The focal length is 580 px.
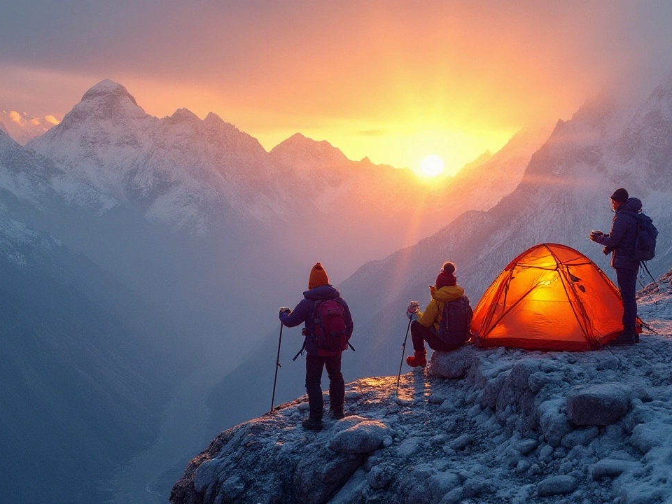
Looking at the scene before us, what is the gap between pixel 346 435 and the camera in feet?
36.1

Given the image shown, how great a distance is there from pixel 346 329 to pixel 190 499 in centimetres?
521

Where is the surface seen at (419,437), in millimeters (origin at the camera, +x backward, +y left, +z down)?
(-11202, -1631, 3606)

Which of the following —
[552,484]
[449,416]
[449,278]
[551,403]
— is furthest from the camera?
[449,278]

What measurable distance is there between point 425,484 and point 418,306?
586cm

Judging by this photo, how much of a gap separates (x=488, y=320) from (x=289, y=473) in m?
6.00

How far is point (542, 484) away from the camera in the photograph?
27.5ft

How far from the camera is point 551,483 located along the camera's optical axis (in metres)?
8.30

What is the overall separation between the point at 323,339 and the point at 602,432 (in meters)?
5.44

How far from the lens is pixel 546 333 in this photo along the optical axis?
13116 mm

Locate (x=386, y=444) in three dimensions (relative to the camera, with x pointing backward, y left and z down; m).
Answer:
(-11.01, -0.96, 3.69)

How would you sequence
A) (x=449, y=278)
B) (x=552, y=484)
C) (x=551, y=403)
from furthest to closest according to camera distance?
(x=449, y=278), (x=551, y=403), (x=552, y=484)

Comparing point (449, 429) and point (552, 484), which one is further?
point (449, 429)

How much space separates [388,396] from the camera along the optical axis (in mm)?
13732

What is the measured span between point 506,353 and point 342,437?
4527mm

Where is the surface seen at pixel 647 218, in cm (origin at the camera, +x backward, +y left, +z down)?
(-1339, -725, -79)

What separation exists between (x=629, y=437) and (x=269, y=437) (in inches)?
279

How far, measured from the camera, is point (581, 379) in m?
10.7

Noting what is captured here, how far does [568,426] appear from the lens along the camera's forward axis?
931cm

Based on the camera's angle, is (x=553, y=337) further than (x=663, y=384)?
Yes

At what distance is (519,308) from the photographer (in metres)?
13.8

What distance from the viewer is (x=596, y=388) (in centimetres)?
943

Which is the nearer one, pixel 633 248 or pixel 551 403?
pixel 551 403
